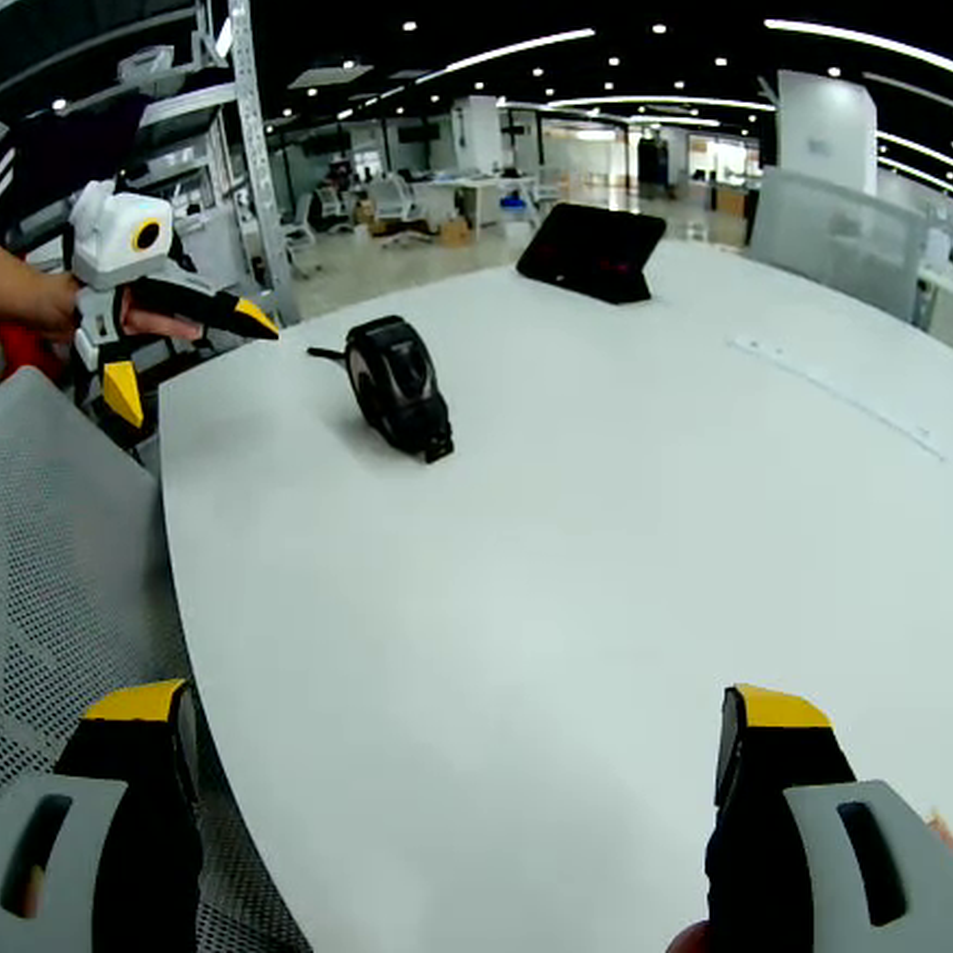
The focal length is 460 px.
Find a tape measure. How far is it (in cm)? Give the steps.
Position in the image: (399, 381)
Edges: (353, 330), (453, 450)
Size in the image = √((453 − 353)² + (450 − 330)²) = 156 px
Real size ≈ 11.2 cm
Depth = focal length × real size / size in the image = 460 × 11.2 / 156 = 33.0 cm
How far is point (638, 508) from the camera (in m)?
0.26
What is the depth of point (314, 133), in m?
4.59
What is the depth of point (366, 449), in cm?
33.7
